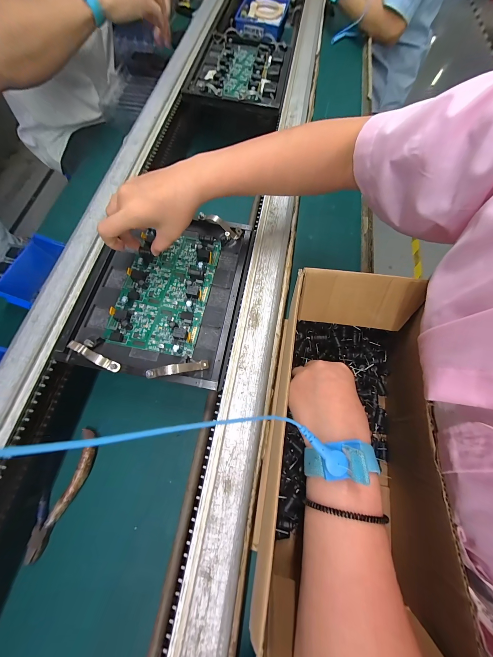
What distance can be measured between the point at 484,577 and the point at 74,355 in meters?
0.409

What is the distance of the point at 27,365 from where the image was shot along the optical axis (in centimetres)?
27.3

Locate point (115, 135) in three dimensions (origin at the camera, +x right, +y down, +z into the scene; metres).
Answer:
(-0.317, -0.468, 0.568)

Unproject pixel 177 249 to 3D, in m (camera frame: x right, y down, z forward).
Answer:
(-0.104, -0.119, 0.354)

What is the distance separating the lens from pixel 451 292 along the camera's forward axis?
6.97 inches

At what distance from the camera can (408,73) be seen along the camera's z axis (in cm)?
78.9

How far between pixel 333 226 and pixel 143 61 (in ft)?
2.331

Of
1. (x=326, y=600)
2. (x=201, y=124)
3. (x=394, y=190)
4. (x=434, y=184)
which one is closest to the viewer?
(x=326, y=600)

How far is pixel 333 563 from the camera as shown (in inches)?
5.70

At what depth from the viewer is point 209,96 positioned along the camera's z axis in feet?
1.529

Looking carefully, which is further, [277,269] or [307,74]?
[307,74]

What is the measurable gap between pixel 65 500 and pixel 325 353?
0.402 metres

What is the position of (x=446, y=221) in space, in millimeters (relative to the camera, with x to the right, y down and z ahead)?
(171, -91, 200)

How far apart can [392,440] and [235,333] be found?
241 millimetres

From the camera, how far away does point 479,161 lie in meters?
0.169

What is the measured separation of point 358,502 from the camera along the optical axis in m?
0.159

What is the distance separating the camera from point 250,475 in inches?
9.77

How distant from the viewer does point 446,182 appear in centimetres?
18.9

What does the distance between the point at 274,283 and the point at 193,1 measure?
1.141 m

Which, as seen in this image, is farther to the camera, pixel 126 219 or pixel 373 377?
pixel 373 377

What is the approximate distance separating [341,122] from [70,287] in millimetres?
387

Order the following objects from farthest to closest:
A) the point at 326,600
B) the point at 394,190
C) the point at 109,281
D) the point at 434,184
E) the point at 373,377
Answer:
1. the point at 109,281
2. the point at 373,377
3. the point at 394,190
4. the point at 434,184
5. the point at 326,600

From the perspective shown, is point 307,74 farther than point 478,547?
Yes
